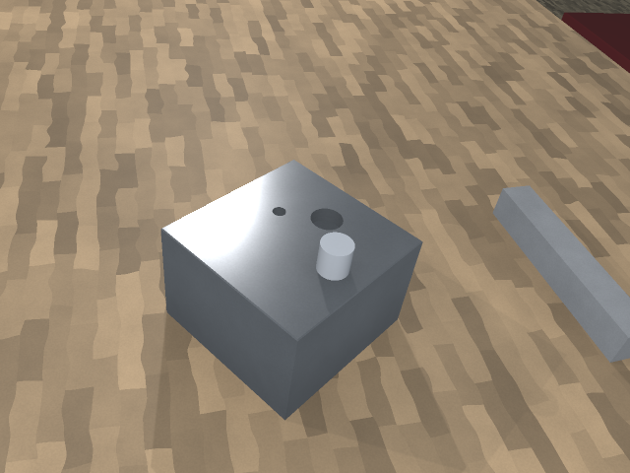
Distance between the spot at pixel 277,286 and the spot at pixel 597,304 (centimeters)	17 cm
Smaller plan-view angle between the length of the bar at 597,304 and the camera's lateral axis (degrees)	73 degrees
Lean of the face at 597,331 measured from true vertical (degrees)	0 degrees
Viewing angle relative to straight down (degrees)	48 degrees
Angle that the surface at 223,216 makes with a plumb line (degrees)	90 degrees
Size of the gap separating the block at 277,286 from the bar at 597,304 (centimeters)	10 cm
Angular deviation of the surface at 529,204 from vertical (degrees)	90 degrees
